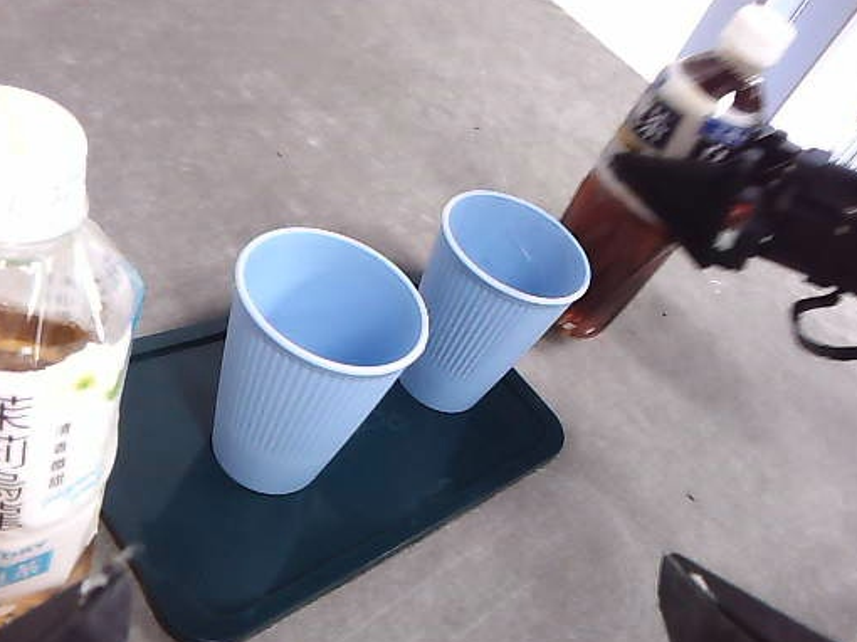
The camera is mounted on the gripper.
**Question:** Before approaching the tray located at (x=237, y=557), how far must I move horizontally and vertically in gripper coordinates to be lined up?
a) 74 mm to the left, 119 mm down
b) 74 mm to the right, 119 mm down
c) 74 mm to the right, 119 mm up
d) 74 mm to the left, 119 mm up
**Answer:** a

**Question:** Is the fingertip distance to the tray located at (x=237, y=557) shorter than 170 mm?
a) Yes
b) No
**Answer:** b

